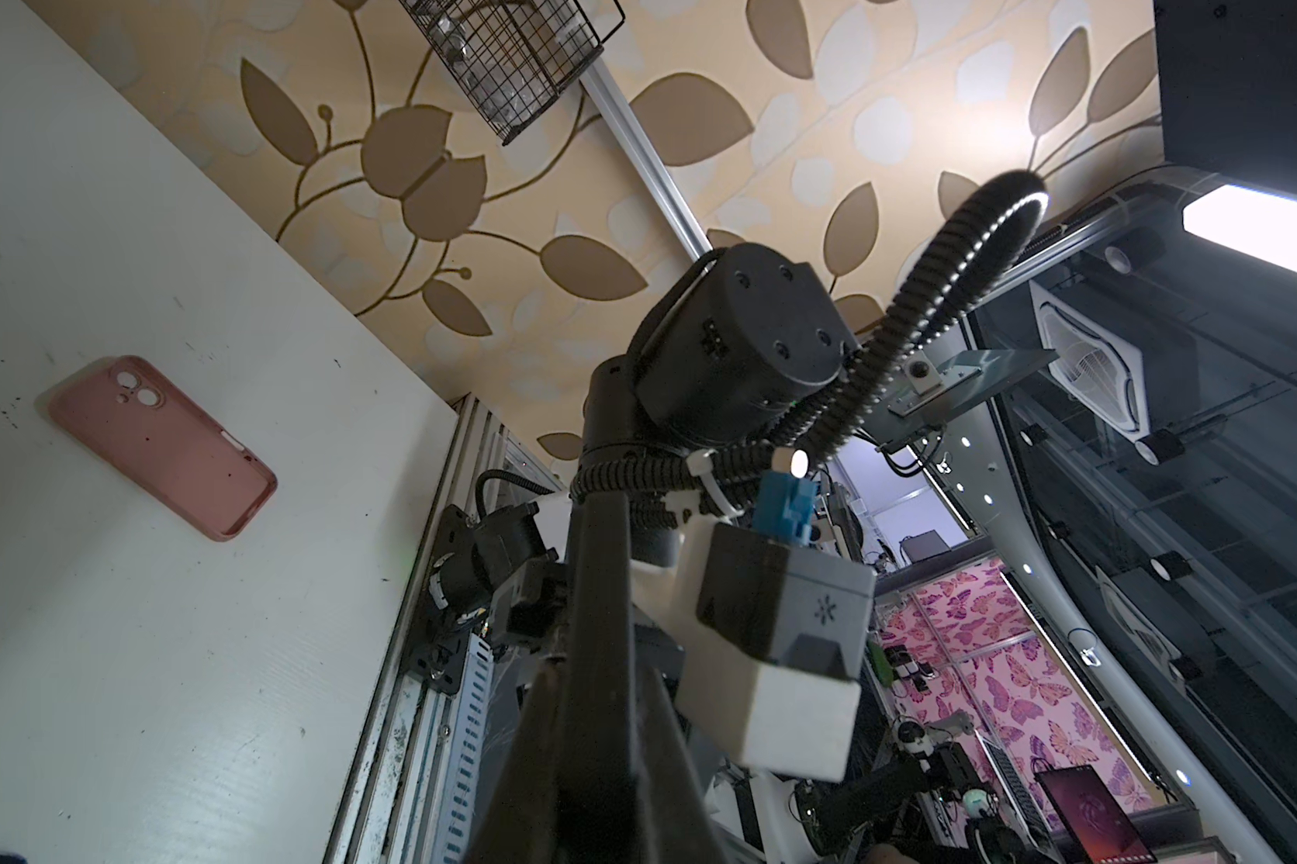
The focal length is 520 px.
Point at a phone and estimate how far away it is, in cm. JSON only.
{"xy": [119, 409], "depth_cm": 39.5}
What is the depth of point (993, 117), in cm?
62.3
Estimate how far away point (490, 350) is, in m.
0.787
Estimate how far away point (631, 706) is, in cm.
7.6
